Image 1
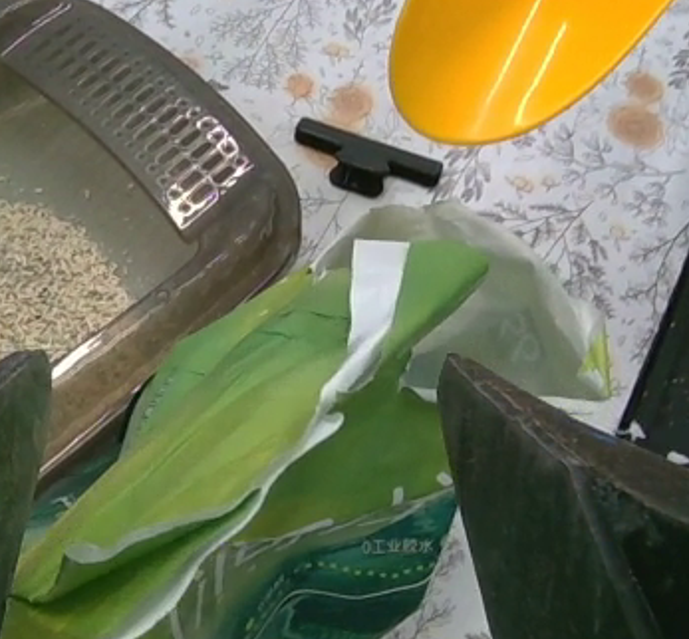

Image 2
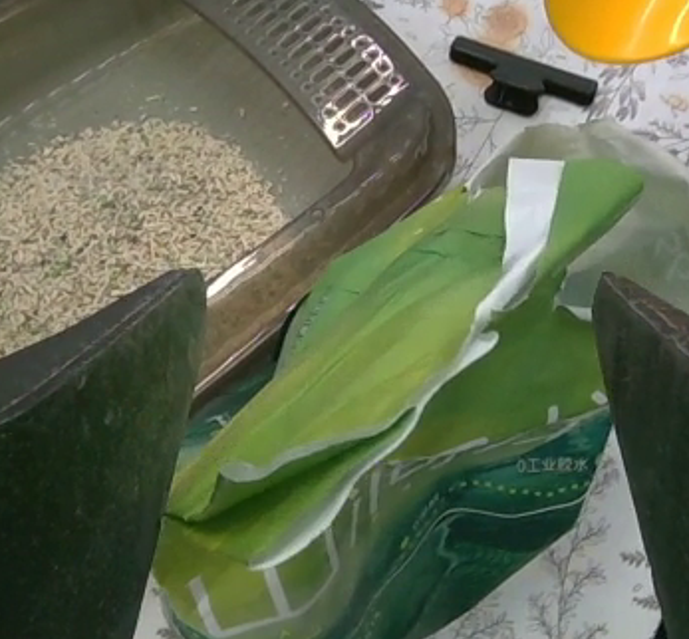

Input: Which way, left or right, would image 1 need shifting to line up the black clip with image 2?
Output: Right
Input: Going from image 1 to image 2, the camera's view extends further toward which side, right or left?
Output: Left
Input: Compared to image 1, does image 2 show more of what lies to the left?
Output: Yes
